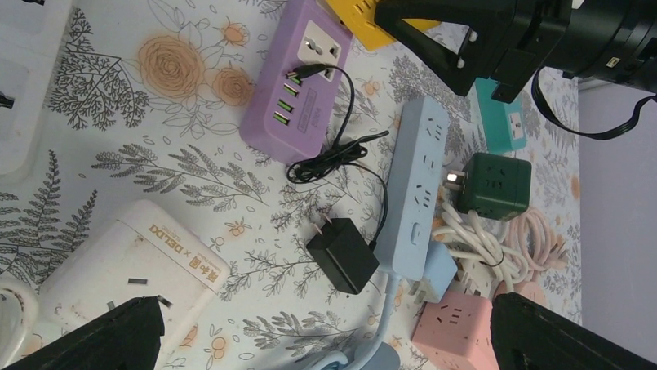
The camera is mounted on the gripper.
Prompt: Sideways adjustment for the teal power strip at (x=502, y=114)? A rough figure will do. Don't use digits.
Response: Twenty-three centimetres to the right

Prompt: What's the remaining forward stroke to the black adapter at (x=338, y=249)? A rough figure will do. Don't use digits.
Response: Fourteen centimetres

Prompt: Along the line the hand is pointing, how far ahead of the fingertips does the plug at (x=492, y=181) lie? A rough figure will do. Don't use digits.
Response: Twenty-six centimetres

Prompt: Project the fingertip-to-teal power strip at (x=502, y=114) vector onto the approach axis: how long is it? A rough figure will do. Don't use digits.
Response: Thirty-seven centimetres

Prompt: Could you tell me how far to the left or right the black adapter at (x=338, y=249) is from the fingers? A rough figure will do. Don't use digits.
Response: One centimetre to the right

